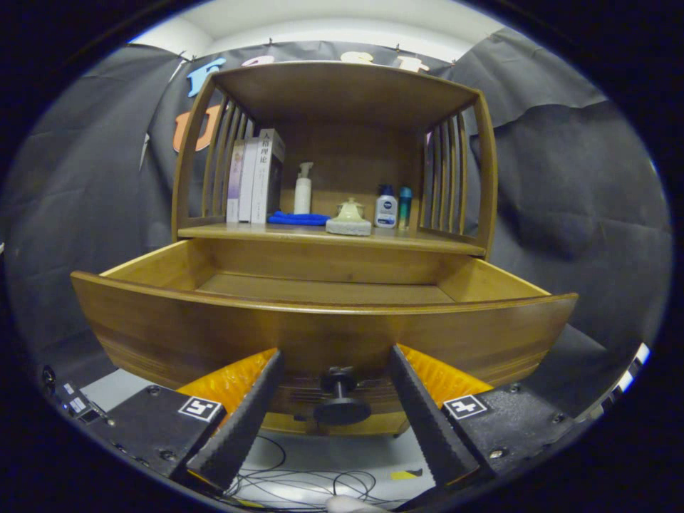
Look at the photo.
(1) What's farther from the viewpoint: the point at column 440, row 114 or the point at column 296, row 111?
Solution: The point at column 296, row 111
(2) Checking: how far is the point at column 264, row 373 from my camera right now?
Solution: 10.5 cm
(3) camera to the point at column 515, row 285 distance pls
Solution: 22.9 cm
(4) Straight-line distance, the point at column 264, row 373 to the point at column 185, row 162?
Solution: 39.0 cm
